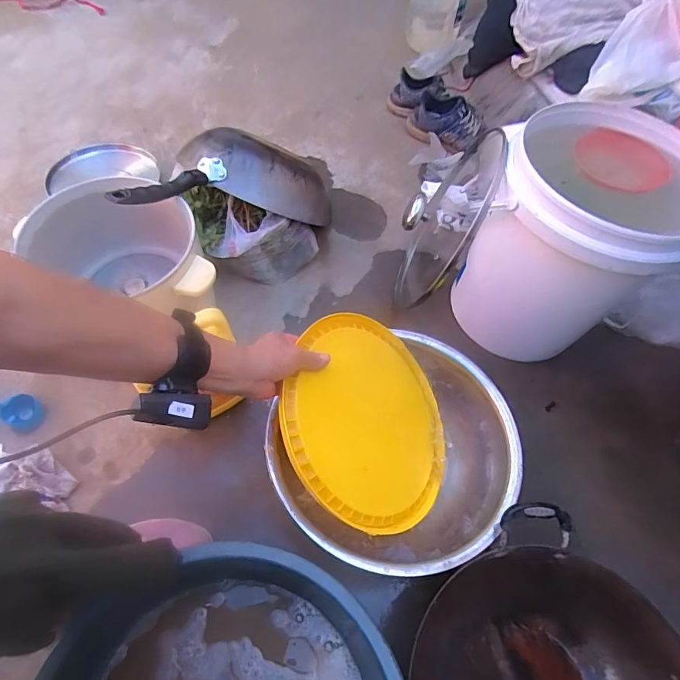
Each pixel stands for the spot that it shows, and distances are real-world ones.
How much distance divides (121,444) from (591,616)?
73.2 cm

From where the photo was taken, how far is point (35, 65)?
1.229 m

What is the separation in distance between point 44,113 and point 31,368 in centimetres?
117.5

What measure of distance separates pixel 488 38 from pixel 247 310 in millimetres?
974

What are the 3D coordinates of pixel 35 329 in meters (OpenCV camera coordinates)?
(-0.216, -0.006, 0.296)

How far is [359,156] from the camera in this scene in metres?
1.136

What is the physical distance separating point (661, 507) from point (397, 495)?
47.5cm

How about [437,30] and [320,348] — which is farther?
[437,30]

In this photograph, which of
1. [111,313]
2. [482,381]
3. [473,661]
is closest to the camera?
[111,313]

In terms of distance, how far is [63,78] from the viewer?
3.967ft

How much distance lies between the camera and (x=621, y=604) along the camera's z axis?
0.559 meters

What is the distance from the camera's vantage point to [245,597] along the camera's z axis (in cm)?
53.7

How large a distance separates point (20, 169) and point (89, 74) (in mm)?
404

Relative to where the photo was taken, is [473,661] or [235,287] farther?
[235,287]

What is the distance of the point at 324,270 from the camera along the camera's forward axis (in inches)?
37.71

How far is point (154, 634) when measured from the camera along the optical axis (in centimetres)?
50.8

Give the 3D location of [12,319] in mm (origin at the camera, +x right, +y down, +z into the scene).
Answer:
(-225, -12, 287)

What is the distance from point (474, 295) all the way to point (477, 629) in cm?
54.7

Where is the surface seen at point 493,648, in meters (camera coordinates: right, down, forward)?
(0.213, 0.435, 0.584)

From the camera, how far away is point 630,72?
103.0cm

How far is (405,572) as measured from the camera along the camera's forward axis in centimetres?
52.5

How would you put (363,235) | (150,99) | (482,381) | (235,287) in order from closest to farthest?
(482,381), (235,287), (363,235), (150,99)

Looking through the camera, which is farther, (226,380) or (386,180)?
(386,180)
